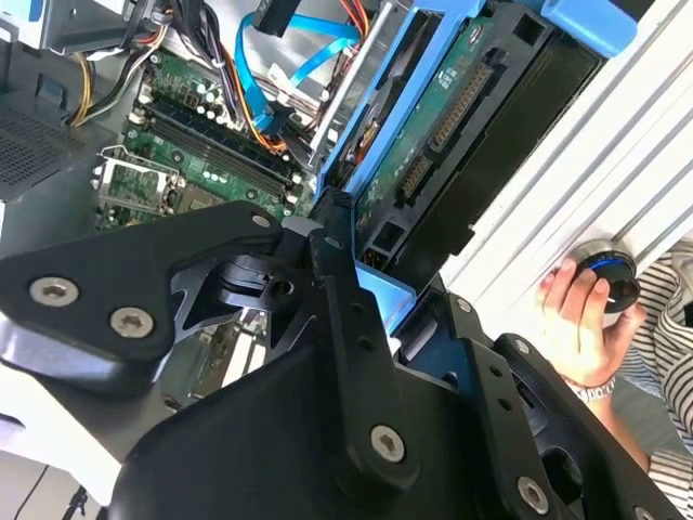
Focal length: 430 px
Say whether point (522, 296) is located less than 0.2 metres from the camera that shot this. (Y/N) N
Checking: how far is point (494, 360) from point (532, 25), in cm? 7.5 centimetres
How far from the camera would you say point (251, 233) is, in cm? 10.2 centimetres
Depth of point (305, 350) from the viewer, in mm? 82 millimetres
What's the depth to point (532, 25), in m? 0.095 metres
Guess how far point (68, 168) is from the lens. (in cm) 33.2 centimetres
